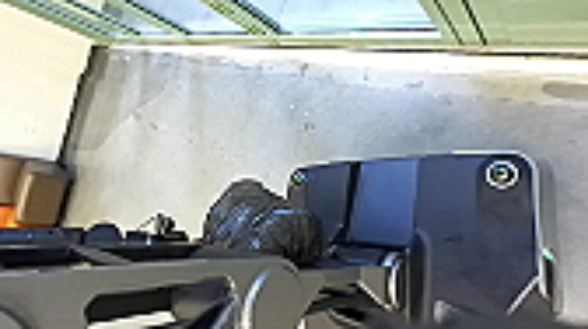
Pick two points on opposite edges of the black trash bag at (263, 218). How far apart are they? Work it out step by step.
True size ≈ 25.3 cm
Opposite edges: (211, 208), (321, 230)
Size in pixels = √((321 − 211)² + (230 − 208)²) = 112 px
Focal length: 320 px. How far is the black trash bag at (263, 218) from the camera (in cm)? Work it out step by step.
Distance = focal length × true size ÷ size in pixels = 320 × 25.3 ÷ 112 = 72.3 cm
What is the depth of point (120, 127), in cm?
267.3
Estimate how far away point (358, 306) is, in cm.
60.2
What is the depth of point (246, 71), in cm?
163.8
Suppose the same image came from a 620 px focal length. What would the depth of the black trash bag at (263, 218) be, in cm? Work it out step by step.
Distance = focal length × true size ÷ size in pixels = 620 × 25.3 ÷ 112 = 140.1 cm
